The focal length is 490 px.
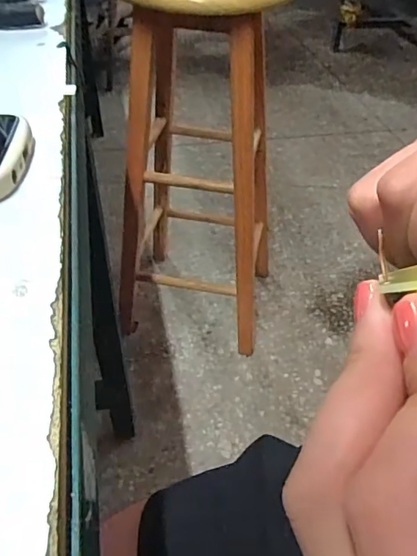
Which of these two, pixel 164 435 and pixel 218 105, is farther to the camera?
pixel 218 105

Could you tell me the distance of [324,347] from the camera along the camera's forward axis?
1129mm

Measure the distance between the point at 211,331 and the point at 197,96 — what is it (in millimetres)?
1310

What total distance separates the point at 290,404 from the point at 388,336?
950 mm

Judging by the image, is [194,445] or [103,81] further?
[103,81]

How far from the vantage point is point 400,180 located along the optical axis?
143 millimetres

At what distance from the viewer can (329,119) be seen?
80.63 inches

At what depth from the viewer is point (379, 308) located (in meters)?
0.102

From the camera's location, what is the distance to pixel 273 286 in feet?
4.161

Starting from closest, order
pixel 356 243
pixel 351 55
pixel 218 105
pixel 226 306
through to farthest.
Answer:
pixel 226 306
pixel 356 243
pixel 218 105
pixel 351 55

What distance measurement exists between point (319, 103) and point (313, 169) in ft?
1.937

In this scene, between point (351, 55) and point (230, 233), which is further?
point (351, 55)

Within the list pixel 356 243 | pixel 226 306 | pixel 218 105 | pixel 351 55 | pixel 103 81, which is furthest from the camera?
pixel 351 55

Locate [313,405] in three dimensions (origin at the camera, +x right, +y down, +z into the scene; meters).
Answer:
(0.217, 0.265, 0.999)

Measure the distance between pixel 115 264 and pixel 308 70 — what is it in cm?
160.7

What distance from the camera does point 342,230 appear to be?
1457mm

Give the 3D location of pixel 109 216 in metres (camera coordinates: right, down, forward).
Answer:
(-0.286, -0.174, 1.442)

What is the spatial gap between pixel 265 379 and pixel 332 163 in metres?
0.996

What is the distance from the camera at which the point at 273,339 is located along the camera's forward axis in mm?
1135

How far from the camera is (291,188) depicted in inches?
63.14

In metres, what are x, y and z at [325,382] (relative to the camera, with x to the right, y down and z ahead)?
(0.253, 0.227, 1.043)

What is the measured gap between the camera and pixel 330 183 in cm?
166.3

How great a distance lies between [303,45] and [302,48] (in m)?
0.028
